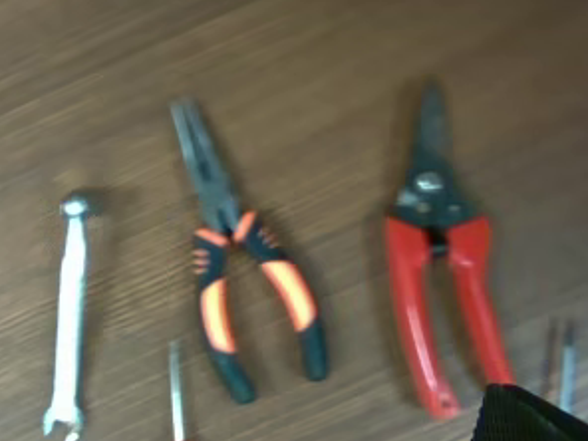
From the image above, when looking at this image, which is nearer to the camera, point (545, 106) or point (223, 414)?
point (223, 414)

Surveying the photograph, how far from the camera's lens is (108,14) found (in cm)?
37.4

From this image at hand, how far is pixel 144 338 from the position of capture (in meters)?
0.341

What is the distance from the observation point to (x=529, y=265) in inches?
14.43

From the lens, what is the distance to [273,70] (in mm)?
375

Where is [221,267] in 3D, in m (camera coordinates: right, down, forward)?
(-0.039, 0.024, 0.338)

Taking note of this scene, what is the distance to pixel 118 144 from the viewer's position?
35.9 cm

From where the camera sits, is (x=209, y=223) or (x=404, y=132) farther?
(x=404, y=132)

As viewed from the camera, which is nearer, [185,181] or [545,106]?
[185,181]

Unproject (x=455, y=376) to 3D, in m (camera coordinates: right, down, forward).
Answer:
(0.078, 0.078, 0.353)

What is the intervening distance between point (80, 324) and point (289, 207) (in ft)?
0.423

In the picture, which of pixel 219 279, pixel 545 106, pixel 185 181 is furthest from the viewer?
pixel 545 106

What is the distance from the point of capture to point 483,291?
34.7cm

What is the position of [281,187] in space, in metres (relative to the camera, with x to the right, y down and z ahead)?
(-0.009, -0.018, 0.363)

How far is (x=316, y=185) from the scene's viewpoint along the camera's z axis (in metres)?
0.365

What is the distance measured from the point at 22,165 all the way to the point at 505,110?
0.274 metres

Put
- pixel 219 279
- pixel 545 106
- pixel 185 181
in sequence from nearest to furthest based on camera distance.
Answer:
pixel 219 279 → pixel 185 181 → pixel 545 106

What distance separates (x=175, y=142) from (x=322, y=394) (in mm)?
156

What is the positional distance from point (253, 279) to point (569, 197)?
0.172m

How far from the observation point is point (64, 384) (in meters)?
0.325

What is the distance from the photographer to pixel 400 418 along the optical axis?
346 millimetres

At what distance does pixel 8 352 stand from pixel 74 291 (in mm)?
54
